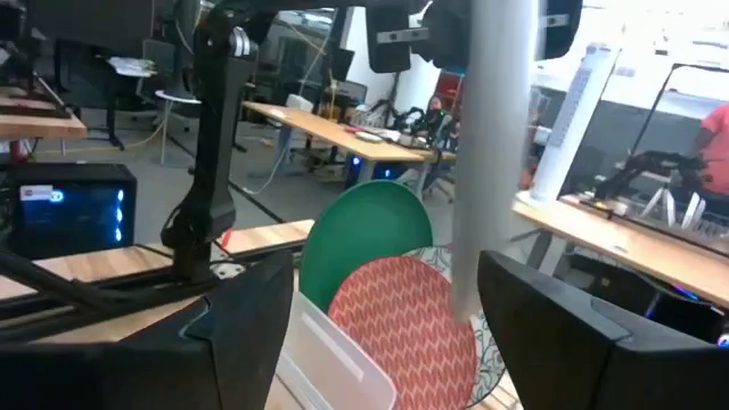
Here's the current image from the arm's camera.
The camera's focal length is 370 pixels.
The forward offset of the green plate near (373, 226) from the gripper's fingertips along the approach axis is 0.391 meters.
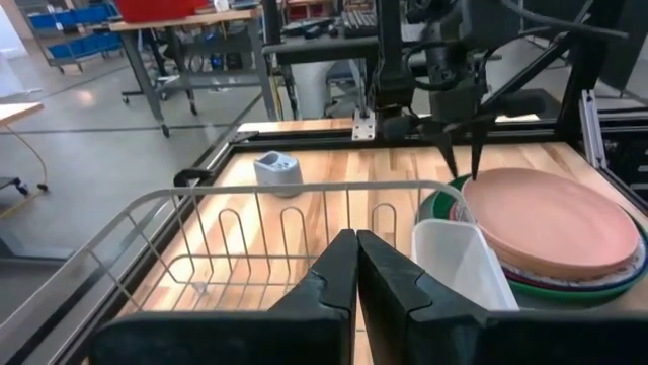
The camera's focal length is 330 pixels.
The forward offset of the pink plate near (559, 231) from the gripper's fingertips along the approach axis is 0.264 meters.
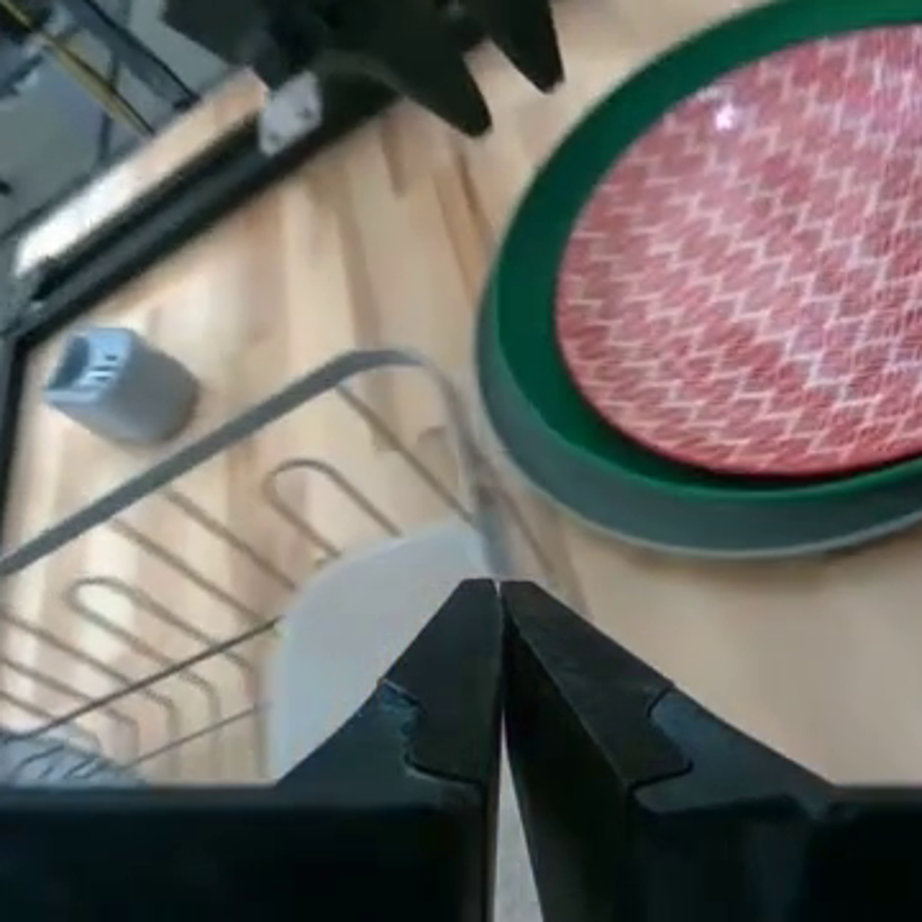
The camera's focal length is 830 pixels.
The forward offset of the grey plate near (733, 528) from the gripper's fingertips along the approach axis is 0.173 meters.
